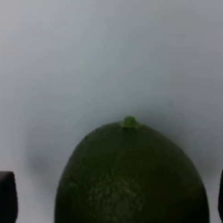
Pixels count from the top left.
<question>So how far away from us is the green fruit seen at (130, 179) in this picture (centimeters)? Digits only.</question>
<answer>9.0</answer>
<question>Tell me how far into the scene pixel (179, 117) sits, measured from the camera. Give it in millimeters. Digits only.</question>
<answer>139</answer>
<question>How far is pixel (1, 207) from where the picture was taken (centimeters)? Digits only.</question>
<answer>10.1</answer>
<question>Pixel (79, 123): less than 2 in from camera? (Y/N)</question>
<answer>N</answer>
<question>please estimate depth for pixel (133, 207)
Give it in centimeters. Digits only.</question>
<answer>8.7</answer>
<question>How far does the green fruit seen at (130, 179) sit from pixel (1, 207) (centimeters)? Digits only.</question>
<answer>4.8</answer>
